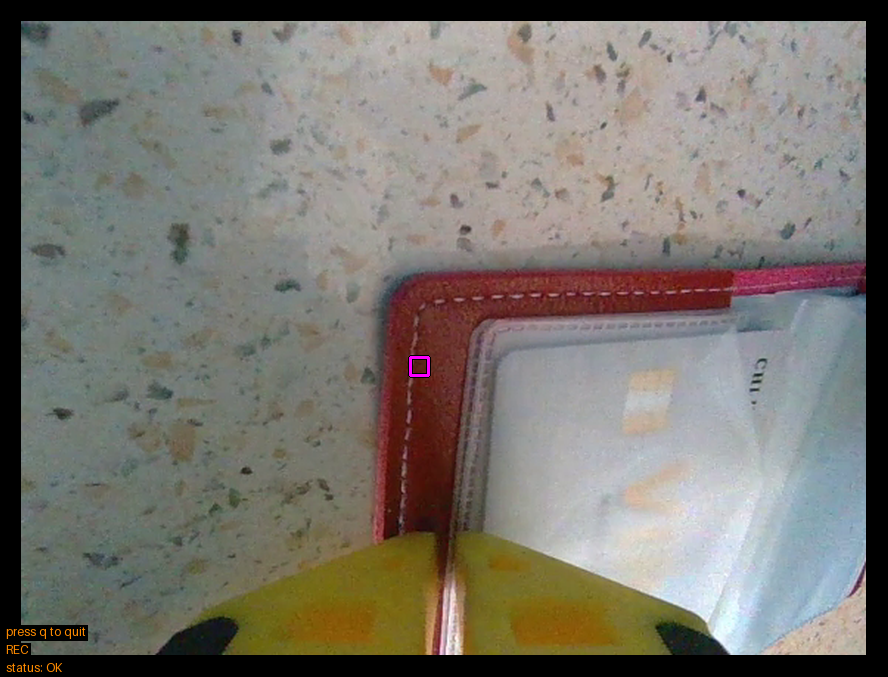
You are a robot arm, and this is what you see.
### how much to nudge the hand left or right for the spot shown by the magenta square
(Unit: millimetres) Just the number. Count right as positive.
-4

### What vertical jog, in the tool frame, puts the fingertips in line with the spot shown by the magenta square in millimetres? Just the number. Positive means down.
-34

